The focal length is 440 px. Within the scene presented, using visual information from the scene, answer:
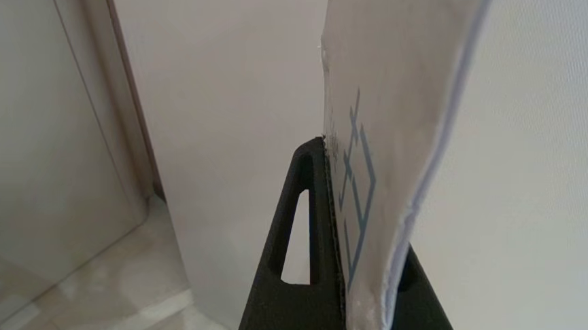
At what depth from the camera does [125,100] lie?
86.8 cm

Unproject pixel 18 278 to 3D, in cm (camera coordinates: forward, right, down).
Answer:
(84.7, -54.5, 22.3)

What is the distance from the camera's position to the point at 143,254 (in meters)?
0.99

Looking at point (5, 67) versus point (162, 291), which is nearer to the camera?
point (5, 67)

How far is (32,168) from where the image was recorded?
0.77 meters

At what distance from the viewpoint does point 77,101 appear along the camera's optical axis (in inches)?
30.29

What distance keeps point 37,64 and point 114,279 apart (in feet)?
1.61

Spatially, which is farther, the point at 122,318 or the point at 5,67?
the point at 122,318

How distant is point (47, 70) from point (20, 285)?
1.483 feet

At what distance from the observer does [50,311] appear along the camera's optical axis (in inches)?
35.31

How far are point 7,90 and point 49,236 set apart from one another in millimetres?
331

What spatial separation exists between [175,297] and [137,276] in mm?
102

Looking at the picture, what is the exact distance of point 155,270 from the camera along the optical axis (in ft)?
3.18

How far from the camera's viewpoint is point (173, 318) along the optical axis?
0.90m

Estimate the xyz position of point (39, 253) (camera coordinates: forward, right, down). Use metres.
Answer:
(0.863, -0.512, 0.177)

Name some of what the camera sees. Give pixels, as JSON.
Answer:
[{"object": "sign", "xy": [393, 101]}]

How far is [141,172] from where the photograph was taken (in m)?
1.01
